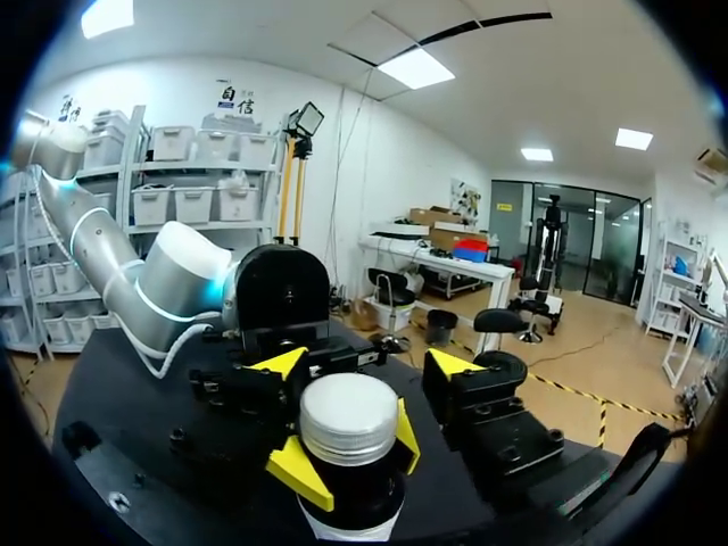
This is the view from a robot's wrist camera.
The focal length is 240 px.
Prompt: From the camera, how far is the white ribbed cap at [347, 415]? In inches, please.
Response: 2.9 in

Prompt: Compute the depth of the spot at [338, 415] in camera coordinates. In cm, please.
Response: 7.5 cm

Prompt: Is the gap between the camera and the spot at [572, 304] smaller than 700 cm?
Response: Yes

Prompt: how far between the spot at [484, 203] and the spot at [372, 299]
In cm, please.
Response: 382.7 cm

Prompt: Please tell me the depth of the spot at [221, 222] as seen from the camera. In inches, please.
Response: 53.0 in

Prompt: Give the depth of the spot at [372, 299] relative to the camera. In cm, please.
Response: 224.0 cm

